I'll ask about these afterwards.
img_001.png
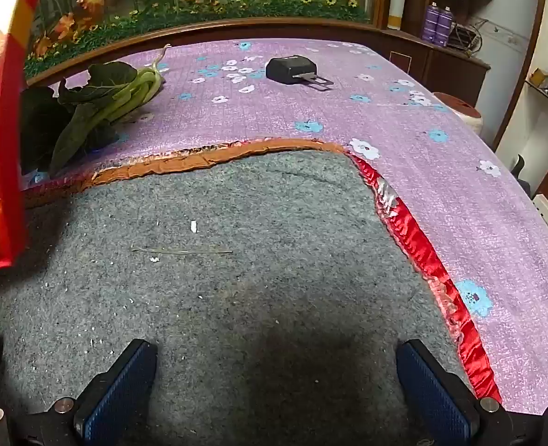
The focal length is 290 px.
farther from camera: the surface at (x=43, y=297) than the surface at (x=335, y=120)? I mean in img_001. No.
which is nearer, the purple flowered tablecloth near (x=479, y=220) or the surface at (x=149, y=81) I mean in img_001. purple flowered tablecloth near (x=479, y=220)
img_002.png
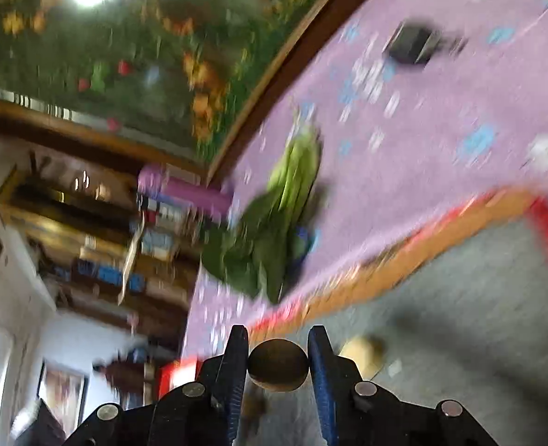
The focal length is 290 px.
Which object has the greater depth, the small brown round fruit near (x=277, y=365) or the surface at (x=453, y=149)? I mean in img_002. surface at (x=453, y=149)
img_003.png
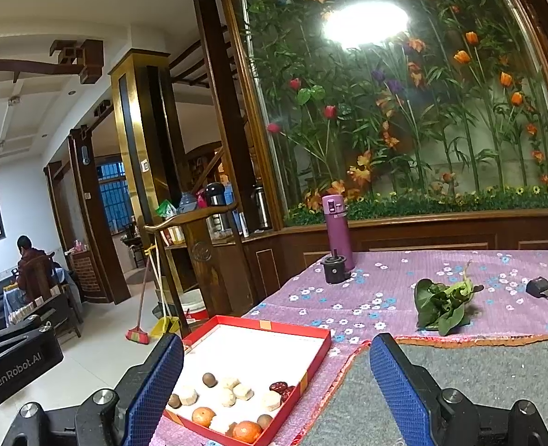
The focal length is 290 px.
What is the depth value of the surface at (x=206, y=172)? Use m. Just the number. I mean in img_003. 2.335
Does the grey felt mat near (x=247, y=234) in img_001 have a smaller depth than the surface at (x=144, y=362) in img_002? Yes.
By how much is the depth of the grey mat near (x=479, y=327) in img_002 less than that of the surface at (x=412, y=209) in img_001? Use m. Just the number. 0.070
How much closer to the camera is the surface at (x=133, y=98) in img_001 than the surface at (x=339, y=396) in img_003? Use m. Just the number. 0.049
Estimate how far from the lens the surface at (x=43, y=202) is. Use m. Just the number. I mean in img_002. 1.959
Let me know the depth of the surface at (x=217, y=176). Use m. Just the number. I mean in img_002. 1.631
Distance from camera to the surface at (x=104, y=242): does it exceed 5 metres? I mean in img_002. No.
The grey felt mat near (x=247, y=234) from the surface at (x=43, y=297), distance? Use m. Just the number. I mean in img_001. 0.124
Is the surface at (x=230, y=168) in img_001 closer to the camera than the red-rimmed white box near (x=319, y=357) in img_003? Yes.
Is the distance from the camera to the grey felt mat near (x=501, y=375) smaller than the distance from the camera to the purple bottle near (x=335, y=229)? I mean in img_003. Yes.
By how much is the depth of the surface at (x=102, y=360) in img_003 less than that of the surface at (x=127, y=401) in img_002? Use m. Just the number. 0.822
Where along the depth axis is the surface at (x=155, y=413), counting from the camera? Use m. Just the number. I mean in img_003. 0.077
